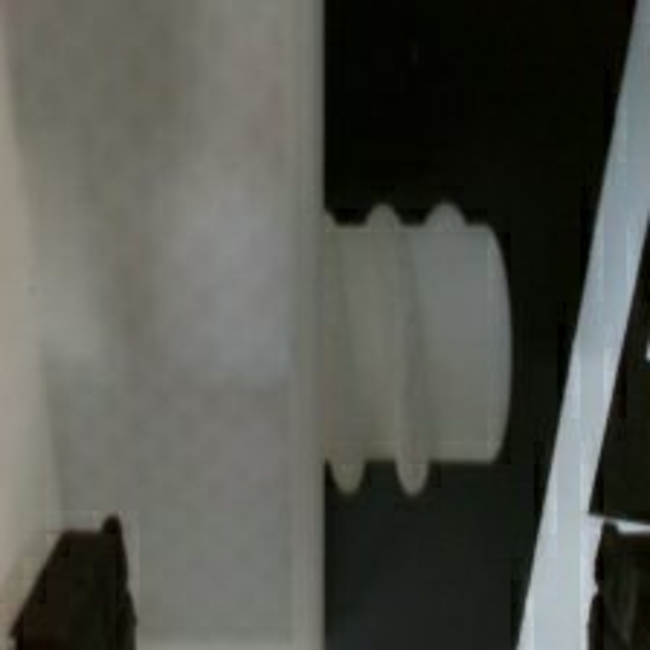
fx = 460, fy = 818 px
pixel (393, 599) z-depth: 12.1 cm
more distant of pixel (126, 332) / the white ribbed knob located at (422, 335): pixel (126, 332)
pixel (593, 117) camera depth: 9.6 cm
line length the white ribbed knob located at (422, 335) to pixel (126, 332): 6.8 cm
pixel (607, 259) camera depth: 10.2 cm
pixel (274, 355) depth value: 10.3 cm
